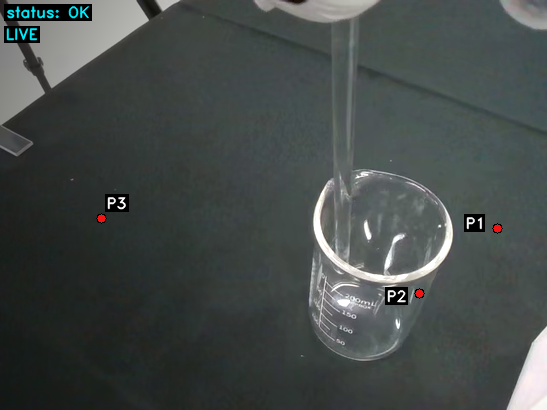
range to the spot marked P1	374 millimetres
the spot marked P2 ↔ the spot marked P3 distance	233 millimetres
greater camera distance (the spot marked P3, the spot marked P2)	the spot marked P3
